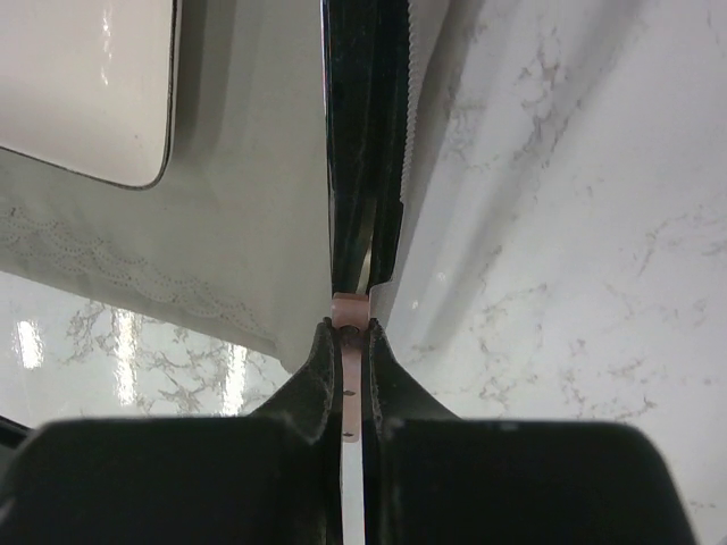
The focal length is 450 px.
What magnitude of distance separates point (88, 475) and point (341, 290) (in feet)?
0.322

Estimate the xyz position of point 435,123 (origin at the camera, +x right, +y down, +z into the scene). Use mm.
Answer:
(35, -71, 208)

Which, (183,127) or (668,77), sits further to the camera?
(183,127)

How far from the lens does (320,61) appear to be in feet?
0.659

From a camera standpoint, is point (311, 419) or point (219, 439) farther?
point (311, 419)

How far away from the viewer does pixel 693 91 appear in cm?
18.0

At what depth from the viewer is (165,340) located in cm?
31.2

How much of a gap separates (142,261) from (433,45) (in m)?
0.207

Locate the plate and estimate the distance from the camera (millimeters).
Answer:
(80, 80), 223 millimeters

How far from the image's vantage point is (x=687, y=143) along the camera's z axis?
0.189 metres

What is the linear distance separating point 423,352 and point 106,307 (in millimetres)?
224

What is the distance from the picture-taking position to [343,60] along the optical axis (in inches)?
3.98

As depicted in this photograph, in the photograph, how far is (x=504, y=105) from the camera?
0.199m

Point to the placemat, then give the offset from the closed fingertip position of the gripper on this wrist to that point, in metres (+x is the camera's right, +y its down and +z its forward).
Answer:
(250, 170), offset (-0.056, -0.074, 0.083)

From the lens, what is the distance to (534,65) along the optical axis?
0.622 feet

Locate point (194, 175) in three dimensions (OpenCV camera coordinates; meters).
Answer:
(-0.091, -0.054, 0.241)

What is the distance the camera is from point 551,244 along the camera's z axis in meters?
0.221

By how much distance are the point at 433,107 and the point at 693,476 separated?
26.0 cm

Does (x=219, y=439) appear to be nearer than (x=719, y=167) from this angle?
Yes
